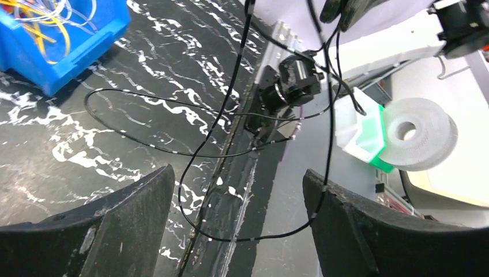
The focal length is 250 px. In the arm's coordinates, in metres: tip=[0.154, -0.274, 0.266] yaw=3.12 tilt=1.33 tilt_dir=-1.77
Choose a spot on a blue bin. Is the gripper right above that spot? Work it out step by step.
Blue bin: at (22, 59)
Going straight down, the gripper lands at: (127, 211)
Gap right in the image ≈ -0.148 m
Gap up in the image ≈ 0.140 m
Image right, in the arm's axes = (cos(yaw), sin(yaw)) = (cos(3.12), sin(3.12)) = (-1.000, 0.022)
Image up, in the arm's axes = (-sin(yaw), cos(yaw)) = (-0.022, -1.000)
Move = gap right · image right + gap up · image up = -0.148 · (-1.000, 0.022) + 0.140 · (-0.022, -1.000) = (0.145, -0.143) m
Target = tip + move = (0.154, -0.274) + (0.145, -0.143) = (0.299, -0.417) m
Distance to move = √(0.145² + (-0.143)²) = 0.204 m
Lined up (within 0.02 m)? 0.204 ≥ 0.02, so no
